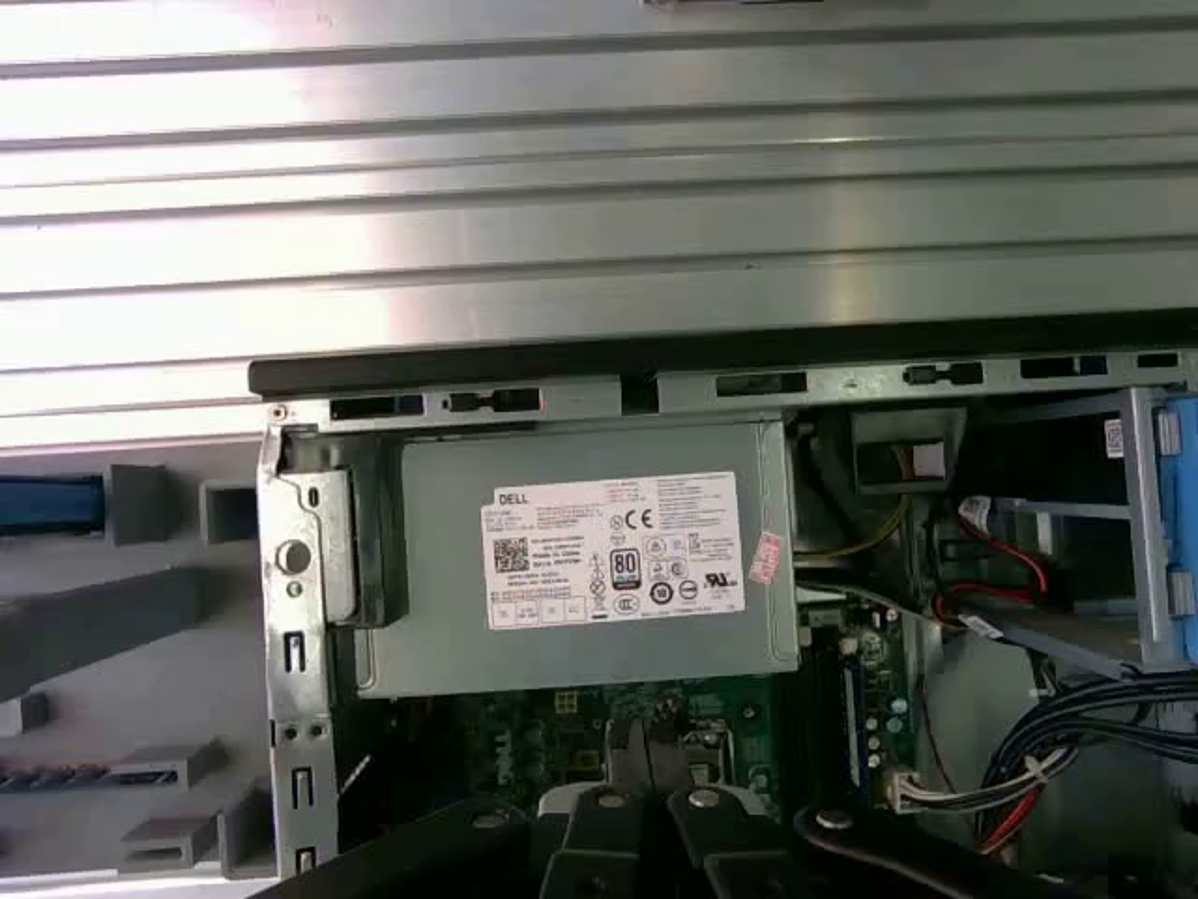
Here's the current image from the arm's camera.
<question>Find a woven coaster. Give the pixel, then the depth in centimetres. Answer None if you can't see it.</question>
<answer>None</answer>
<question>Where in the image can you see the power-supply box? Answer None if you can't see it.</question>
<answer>(581, 562)</answer>
